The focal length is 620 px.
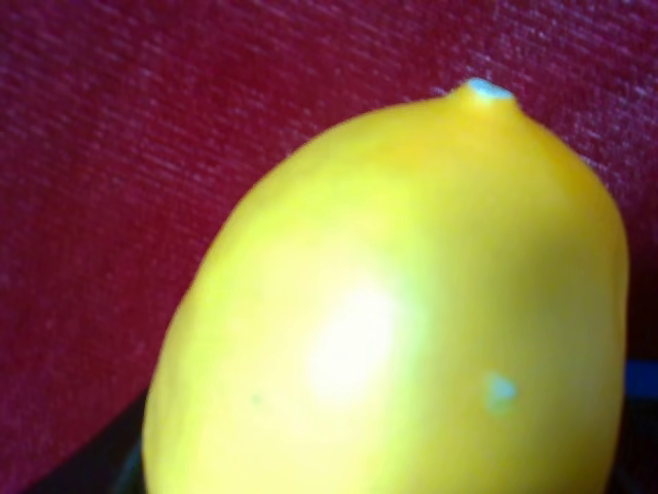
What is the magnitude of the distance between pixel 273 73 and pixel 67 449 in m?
0.10

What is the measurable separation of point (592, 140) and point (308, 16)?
2.21 inches

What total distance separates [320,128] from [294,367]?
0.07m

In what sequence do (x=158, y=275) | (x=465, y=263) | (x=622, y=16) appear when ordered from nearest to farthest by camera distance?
1. (x=465, y=263)
2. (x=622, y=16)
3. (x=158, y=275)

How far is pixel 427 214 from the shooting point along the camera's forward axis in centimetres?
6.5

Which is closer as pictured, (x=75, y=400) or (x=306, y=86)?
(x=306, y=86)

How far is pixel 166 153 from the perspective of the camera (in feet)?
0.39

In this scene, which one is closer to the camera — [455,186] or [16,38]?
[455,186]

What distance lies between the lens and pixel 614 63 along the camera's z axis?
0.11m

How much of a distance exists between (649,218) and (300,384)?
0.09 metres

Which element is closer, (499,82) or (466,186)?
(466,186)

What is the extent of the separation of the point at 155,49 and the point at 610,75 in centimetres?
8.1

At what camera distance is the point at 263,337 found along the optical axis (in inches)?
2.53

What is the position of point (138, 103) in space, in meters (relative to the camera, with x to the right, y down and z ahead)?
(-0.035, -0.028, 0.117)

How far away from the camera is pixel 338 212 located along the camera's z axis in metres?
0.07

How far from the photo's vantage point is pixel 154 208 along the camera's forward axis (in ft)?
0.41

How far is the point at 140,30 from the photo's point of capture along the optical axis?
0.369 feet

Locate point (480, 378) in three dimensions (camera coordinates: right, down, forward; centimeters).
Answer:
(1.5, 1.3, 6.1)

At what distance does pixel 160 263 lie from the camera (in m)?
0.13

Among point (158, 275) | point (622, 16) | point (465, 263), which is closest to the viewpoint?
point (465, 263)

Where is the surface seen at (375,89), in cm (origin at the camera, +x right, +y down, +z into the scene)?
(0.9, -3.0, 11.3)

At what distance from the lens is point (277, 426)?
62 mm
